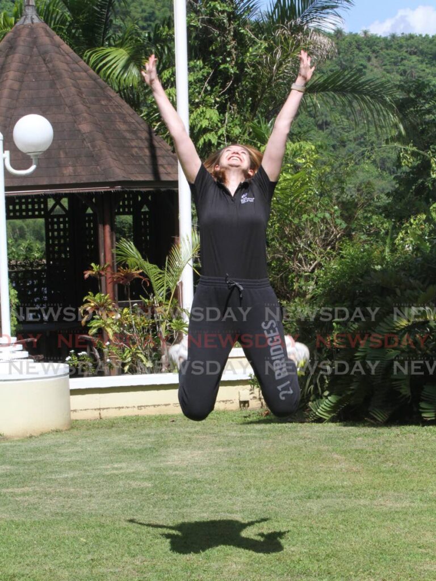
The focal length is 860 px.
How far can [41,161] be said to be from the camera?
12.5 meters

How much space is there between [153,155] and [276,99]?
4.85 metres

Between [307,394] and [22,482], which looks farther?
[307,394]

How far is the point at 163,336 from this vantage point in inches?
467

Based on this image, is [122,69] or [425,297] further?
[122,69]

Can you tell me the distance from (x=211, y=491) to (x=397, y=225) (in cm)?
943

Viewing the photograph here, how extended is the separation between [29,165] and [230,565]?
27.9 feet

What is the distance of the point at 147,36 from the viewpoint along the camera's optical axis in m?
18.4

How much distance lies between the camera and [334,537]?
560 cm

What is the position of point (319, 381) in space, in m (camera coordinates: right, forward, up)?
(1.23, 10.34, -1.10)

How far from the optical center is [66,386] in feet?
34.0

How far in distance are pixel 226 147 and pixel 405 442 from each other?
14.7ft

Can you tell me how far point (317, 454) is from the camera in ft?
27.2

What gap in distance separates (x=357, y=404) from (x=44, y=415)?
3713 millimetres

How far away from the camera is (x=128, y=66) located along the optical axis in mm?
16125

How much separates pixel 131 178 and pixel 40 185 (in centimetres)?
129

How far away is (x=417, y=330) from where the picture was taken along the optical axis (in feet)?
30.8

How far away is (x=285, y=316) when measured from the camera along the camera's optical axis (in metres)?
11.2

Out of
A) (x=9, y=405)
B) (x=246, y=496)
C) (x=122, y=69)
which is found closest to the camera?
(x=246, y=496)

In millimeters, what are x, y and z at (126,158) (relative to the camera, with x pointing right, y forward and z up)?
(-1369, 12883, 1983)

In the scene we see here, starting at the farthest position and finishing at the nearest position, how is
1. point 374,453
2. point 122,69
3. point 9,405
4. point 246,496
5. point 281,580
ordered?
1. point 122,69
2. point 9,405
3. point 374,453
4. point 246,496
5. point 281,580

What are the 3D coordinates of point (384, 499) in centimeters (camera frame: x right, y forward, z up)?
(128, 660, -161)

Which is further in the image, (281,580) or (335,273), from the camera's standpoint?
(335,273)
